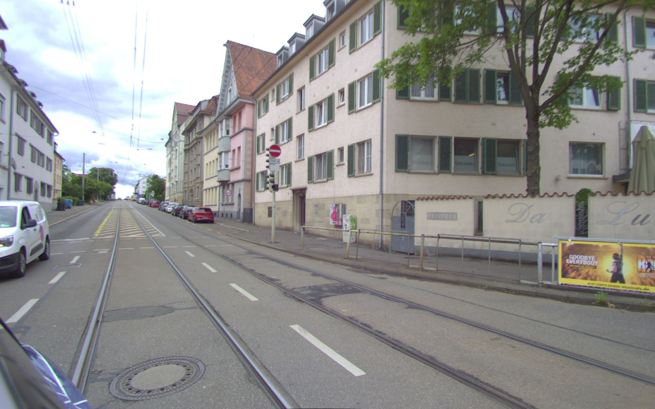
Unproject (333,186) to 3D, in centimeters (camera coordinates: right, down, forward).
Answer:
(54, -85, 1752)

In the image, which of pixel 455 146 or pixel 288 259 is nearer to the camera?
pixel 288 259

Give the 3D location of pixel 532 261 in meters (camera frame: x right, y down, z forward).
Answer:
(5.95, 1.59, 9.62)

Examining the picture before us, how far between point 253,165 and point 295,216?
1149cm

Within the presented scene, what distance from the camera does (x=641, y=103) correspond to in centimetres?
1522

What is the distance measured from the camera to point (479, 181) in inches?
565

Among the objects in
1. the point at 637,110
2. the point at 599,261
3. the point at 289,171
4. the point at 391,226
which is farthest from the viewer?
the point at 289,171

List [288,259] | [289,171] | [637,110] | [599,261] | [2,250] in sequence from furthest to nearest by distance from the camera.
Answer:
[289,171], [637,110], [288,259], [2,250], [599,261]

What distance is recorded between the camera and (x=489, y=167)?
46.9 ft

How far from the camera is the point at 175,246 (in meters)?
14.7

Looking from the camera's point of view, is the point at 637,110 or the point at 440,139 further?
the point at 637,110

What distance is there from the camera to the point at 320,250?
539 inches

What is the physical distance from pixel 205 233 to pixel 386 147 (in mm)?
14317

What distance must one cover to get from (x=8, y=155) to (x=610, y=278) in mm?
33693

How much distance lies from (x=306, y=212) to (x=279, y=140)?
649cm

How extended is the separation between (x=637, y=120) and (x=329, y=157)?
14021 mm

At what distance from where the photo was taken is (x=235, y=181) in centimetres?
3291

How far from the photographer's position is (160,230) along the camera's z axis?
80.2ft

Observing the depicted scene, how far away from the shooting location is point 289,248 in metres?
14.1

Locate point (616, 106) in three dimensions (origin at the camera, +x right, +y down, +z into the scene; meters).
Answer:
(12.92, -4.16, 14.97)

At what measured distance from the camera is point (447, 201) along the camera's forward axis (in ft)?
38.1

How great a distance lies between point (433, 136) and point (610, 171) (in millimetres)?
8145

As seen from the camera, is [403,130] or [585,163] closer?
[403,130]
